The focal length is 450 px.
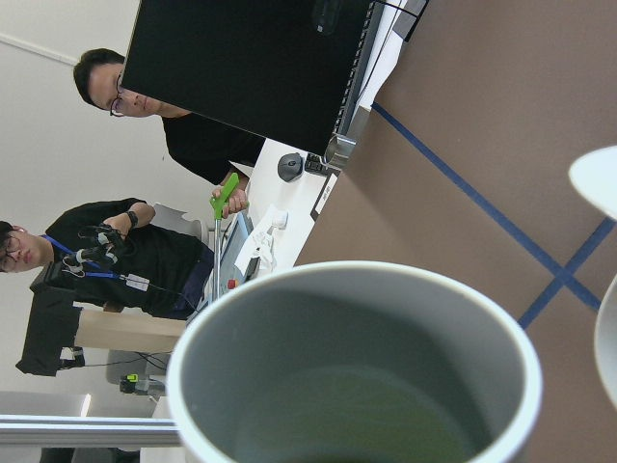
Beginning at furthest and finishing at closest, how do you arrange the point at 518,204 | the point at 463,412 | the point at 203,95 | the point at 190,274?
the point at 190,274 > the point at 203,95 > the point at 518,204 > the point at 463,412

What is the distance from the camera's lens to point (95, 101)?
4.497ft

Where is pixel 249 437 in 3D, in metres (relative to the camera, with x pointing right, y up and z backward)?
(-0.018, -0.062, -0.134)

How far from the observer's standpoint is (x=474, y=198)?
466 mm

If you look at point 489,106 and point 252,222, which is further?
point 252,222

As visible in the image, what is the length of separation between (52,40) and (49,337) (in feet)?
4.824

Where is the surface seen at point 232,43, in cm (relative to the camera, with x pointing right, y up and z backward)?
(-10.6, 25.7, -61.4)

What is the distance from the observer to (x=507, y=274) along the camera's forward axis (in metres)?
0.412

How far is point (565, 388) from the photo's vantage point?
0.344 metres

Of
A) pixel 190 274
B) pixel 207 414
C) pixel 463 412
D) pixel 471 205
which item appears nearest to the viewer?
pixel 207 414

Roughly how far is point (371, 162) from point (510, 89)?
235 mm

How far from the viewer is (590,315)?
0.339m

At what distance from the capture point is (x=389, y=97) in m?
0.645

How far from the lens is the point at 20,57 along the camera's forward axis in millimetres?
2140

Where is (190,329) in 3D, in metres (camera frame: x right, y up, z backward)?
(-0.031, -0.026, -0.117)

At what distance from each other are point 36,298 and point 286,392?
153.4 cm

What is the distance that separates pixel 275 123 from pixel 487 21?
1.027 feet

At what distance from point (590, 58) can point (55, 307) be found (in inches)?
61.24

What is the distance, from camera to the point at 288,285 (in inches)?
5.43

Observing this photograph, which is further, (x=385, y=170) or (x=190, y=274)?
(x=190, y=274)

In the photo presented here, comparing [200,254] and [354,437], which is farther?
[200,254]

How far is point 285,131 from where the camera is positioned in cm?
68.3

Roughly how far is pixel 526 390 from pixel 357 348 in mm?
61
